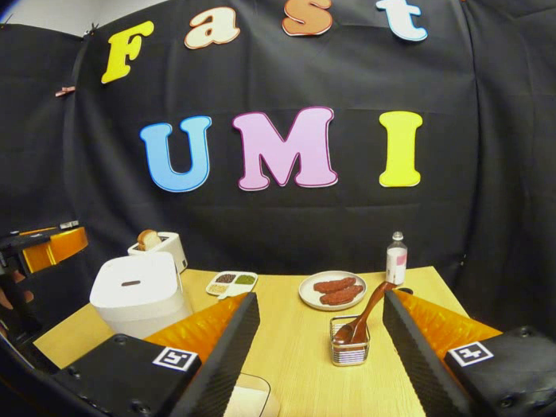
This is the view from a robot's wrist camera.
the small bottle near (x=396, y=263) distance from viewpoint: 65.4 centimeters
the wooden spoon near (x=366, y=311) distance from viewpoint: 44.4 centimeters
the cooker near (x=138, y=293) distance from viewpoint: 49.1 centimeters
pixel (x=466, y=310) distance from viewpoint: 80.5 centimeters
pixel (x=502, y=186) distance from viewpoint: 65.5 centimeters
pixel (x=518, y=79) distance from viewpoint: 47.2 centimeters
